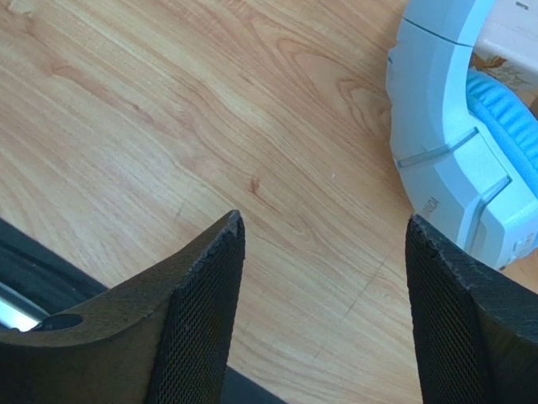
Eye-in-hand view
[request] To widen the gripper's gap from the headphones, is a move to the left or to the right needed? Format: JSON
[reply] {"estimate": "left"}
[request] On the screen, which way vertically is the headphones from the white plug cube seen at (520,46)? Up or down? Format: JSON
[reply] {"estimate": "down"}
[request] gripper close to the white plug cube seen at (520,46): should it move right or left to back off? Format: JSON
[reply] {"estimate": "left"}
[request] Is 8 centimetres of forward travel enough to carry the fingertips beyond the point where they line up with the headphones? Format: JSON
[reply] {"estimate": true}
